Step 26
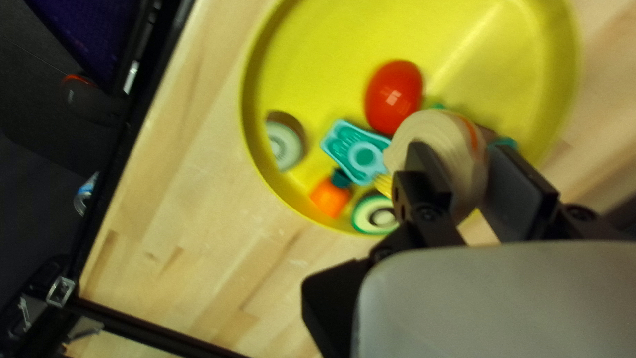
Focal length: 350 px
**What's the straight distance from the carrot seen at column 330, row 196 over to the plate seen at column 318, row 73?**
10.2 centimetres.

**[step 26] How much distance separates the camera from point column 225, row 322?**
46.9 centimetres.

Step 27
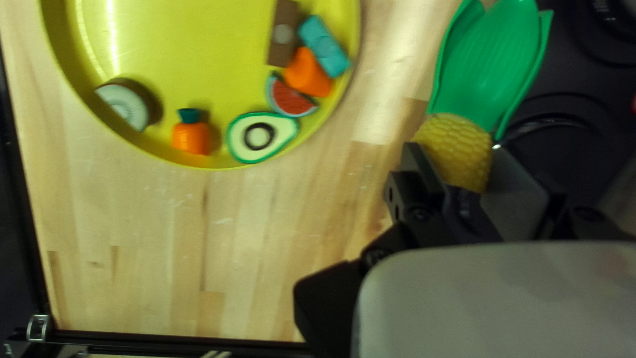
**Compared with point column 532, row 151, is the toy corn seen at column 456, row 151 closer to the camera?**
Yes.

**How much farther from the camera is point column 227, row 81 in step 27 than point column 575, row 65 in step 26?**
8.6 centimetres.

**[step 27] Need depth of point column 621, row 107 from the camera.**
31.0 centimetres.

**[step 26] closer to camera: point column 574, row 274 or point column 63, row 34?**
Point column 574, row 274.

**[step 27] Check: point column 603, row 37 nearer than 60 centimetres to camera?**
Yes.

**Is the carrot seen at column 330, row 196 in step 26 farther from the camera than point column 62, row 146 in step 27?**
No.

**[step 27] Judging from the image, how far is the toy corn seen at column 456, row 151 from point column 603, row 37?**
22.6 centimetres.

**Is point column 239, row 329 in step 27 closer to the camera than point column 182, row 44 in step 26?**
No.

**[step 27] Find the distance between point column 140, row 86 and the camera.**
32.1 centimetres.

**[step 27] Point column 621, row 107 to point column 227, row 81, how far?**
35.4 centimetres.

